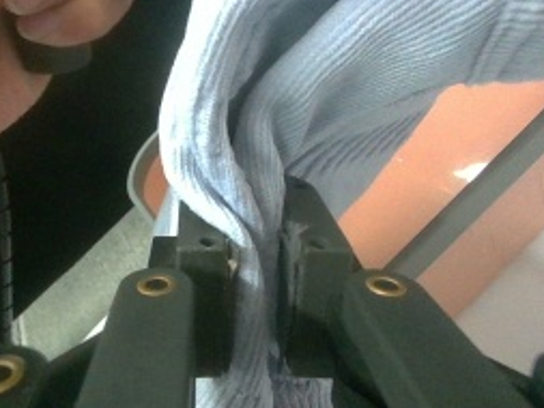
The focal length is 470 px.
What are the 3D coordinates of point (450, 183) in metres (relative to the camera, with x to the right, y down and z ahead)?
(0.103, -0.012, 0.294)

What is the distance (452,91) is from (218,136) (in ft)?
0.899

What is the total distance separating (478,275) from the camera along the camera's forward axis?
233mm

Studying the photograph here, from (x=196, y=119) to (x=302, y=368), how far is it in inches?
1.90

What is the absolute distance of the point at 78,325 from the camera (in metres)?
1.268

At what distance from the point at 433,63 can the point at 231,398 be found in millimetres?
77

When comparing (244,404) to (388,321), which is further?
(244,404)

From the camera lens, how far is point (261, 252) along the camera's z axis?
0.090 meters

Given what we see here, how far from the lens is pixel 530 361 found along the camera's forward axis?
226mm

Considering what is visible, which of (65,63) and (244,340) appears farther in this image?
(65,63)

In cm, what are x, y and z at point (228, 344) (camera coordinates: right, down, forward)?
(-0.8, 2.5, 8.5)

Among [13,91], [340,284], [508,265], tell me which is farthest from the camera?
[508,265]

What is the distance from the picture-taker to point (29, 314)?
54.96 inches

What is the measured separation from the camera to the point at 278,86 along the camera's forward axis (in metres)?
0.092

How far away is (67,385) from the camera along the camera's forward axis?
0.060m

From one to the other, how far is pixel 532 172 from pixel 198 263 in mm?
171

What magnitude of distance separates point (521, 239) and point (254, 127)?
0.622 ft

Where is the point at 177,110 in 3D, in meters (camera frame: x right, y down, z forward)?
(-0.018, -0.017, 0.084)

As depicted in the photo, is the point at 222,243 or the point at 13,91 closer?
the point at 222,243

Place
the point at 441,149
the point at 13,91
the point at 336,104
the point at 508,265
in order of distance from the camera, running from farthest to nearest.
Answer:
the point at 441,149, the point at 508,265, the point at 13,91, the point at 336,104

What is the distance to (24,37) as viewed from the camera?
0.405 ft

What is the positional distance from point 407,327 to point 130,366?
37 millimetres

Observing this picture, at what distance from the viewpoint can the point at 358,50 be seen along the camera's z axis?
0.303 feet
